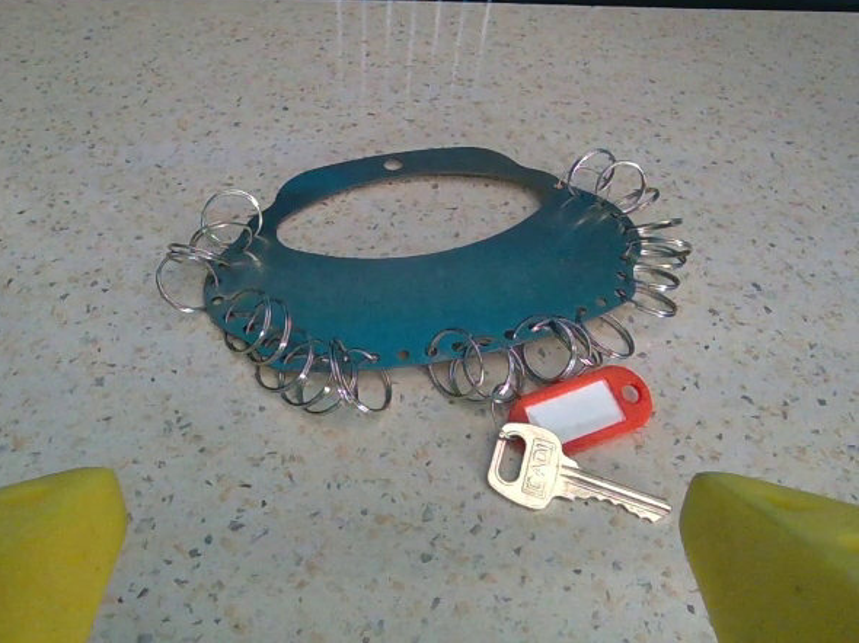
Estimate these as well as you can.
### Do you have the brass key in sight? (Y/N)
Y.

### Is the red tag at x=583, y=410 within a radius of 4 cm around the gripper fingertips? (Y/N)
N.

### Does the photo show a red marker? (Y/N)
N.

